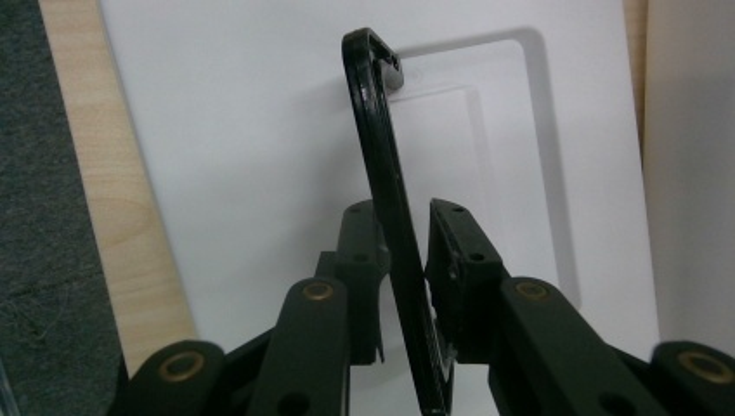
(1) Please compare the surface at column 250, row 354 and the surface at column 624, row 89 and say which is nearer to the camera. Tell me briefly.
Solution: Should be the surface at column 250, row 354.
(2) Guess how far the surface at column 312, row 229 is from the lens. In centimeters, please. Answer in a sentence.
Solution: It's roughly 12.7 cm from the lens.
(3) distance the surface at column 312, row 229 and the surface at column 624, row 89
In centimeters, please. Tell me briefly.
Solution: Close to 12.5 cm.
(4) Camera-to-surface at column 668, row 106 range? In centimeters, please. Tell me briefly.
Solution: Close to 14.8 cm.
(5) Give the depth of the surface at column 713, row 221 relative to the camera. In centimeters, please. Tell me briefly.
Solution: About 13.4 cm from the camera.
